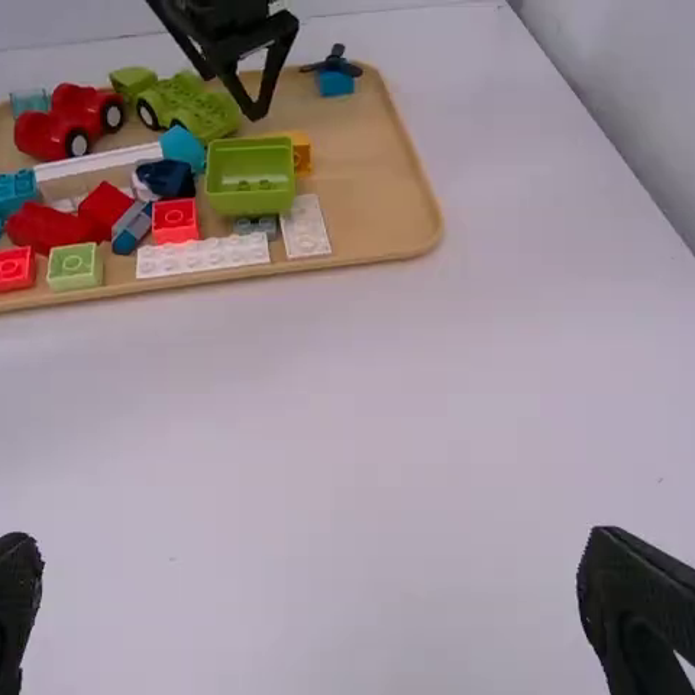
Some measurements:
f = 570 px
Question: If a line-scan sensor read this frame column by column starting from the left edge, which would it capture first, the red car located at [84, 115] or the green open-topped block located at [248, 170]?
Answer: the red car

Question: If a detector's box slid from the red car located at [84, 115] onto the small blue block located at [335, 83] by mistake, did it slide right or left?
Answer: right

